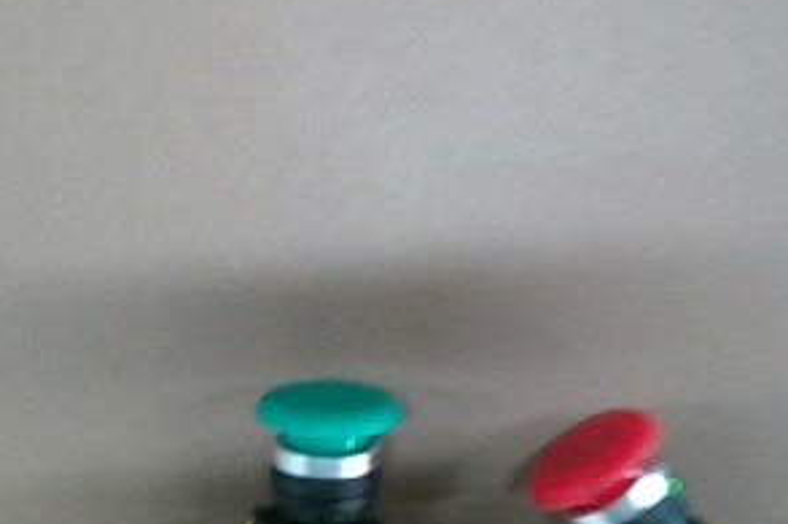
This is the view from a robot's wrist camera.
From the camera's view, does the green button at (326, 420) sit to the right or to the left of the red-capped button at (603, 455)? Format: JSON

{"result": "left"}

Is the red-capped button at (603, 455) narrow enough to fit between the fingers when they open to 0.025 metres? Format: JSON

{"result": false}

